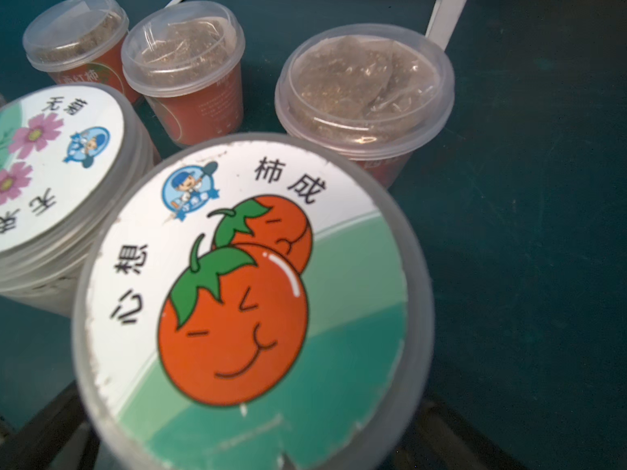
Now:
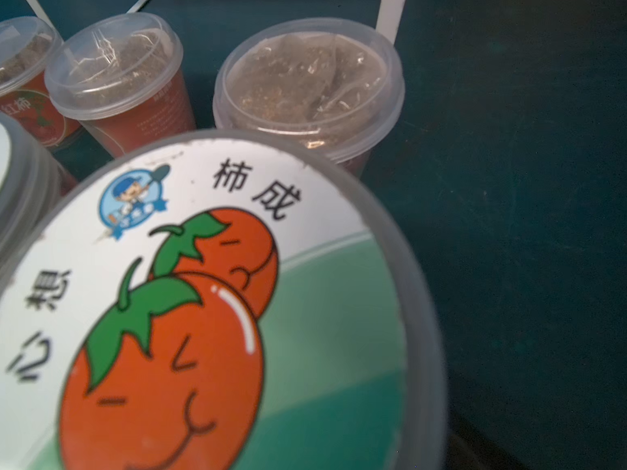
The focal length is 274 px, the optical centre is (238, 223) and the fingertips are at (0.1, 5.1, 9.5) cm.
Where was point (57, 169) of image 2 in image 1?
[150, 138]
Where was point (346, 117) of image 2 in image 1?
[398, 119]
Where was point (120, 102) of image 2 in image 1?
[187, 85]
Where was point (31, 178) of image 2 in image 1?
[139, 143]
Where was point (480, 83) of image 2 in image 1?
[523, 98]
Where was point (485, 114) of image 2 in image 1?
[524, 128]
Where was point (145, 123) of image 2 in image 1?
[205, 105]
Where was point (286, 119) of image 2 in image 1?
[342, 114]
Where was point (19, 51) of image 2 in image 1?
[94, 27]
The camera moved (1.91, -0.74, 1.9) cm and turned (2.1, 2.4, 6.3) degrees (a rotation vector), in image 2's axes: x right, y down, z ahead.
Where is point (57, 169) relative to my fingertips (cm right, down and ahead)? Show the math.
Same point in image 1: (150, 138)
Lens distortion: small
With the camera's turn undone = (150, 138) rotated by (-2.1, -2.4, -6.3) degrees = (130, 158)
Shift in x = 130 − 57 = 73 px
Pixels from centre = 130 − 238 = -108 px
Depth = (focal length × move right − pixels from centre × move ahead) / shift = (274 × 1.91 − (-108) × 1.9) / 73 = (523.34 − (-205.2)) / 73 = 728.54 / 73 = 10.0 cm
Right of the camera = (x − centre x) × depth / focal length = (57 − 238) × 10.0 / 274 = -6.6 cm
Down from the camera = (y − centre y) × depth / focal length = (169 − 223) × 10.0 / 274 = -2.0 cm
Offset = (right, down, depth) − fingertips = (-6.6, -2.0, 10.0) − (0.1, 5.1, 9.5) = (-6.7, -7.1, 0.5) cm
If I closed now, would that point be between the fingertips? no
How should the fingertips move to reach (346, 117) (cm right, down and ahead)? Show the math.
Same point in image 1: (398, 119)
Lens distortion: small
With the camera's turn undone = (398, 119) rotated by (-2.1, -2.4, -6.3) degrees = (370, 117)
Shift in x = 370 − 346 = 24 px
Pixels from centre = 370 − 238 = 132 px
Depth = (focal length × move right − pixels from centre × move ahead) / shift = (274 × 1.91 − 132 × 1.9) / 24 = (523.34 − 250.8) / 24 = 272.54 / 24 = 11.4 cm
Right of the camera ≈ 4.4 cm
Down from the camera ≈ -4.1 cm
Offset = (right, down, depth) − fingertips = (4.4, -4.1, 11.4) − (0.1, 5.1, 9.5) = (4.3, -9.2, 1.9) cm
If I closed now, would that point be between the fingertips? no
